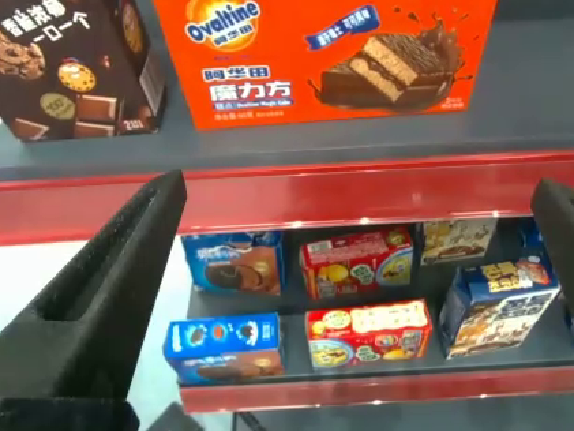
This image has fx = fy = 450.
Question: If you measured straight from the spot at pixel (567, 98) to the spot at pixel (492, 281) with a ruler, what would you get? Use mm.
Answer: My estimate is 249 millimeters.

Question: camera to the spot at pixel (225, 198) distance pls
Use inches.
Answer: I'd estimate 10.3 inches.

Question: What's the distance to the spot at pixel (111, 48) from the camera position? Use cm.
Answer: Roughly 23.5 centimeters from the viewpoint.

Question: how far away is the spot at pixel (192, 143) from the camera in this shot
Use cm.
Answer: About 26.6 centimeters from the camera.

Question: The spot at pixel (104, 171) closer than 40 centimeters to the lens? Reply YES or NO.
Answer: YES

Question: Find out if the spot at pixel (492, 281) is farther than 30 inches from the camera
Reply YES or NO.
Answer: NO

